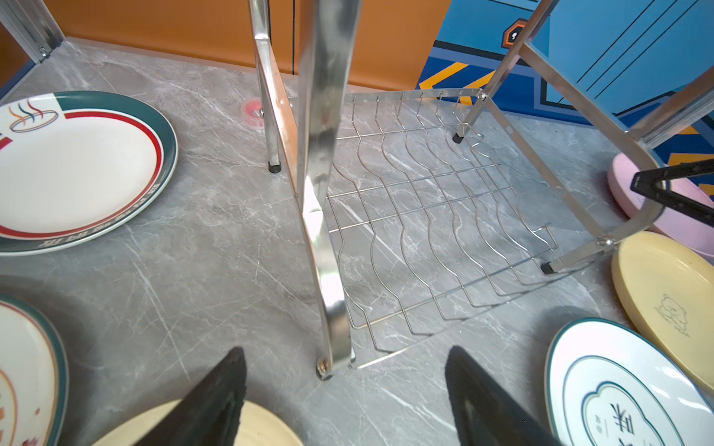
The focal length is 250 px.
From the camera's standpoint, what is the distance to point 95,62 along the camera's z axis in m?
0.358

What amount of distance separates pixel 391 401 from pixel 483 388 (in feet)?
0.611

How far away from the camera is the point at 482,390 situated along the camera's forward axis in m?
0.074

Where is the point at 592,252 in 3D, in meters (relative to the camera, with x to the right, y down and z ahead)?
(0.269, 0.034, 0.275)

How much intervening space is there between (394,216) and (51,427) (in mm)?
328

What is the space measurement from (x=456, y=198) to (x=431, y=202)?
4.2 cm

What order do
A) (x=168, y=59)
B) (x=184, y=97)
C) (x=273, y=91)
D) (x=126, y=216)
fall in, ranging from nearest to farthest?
(x=273, y=91) < (x=126, y=216) < (x=184, y=97) < (x=168, y=59)

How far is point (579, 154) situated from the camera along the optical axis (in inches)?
18.99

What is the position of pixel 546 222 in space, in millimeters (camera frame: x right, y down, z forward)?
(298, 5, 375)

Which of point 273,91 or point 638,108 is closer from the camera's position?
point 273,91

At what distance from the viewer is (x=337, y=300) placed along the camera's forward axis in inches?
4.59

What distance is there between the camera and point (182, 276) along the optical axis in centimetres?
24.3

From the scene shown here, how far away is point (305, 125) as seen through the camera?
8.6 cm

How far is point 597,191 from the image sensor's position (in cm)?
43.5

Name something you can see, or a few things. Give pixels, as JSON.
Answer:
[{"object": "small red ring", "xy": [253, 112]}]

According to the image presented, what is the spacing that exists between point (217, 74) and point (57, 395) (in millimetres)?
395

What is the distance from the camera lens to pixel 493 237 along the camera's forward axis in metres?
0.340

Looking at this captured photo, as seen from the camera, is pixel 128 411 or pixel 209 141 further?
pixel 209 141
